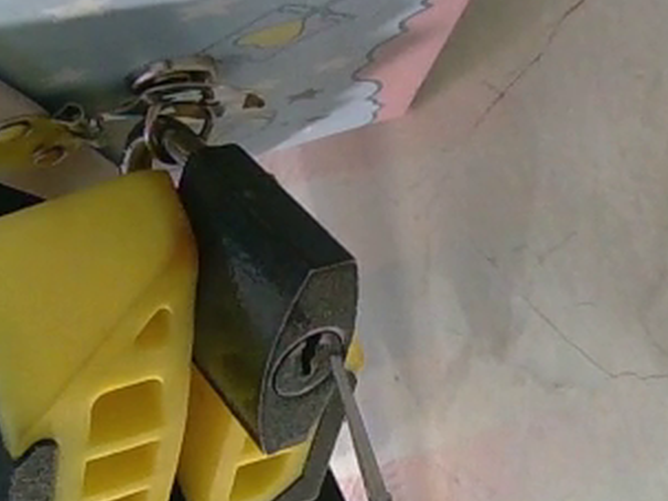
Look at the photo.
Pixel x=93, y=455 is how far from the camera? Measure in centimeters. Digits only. 12.0
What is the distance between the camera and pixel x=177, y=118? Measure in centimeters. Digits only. 12.9
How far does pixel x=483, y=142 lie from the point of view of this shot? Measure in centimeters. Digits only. 16.2
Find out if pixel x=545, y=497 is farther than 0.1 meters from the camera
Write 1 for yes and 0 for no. 1
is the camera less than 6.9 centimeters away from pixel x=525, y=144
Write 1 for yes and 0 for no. 0
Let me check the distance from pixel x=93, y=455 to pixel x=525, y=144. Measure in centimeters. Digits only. 8.3
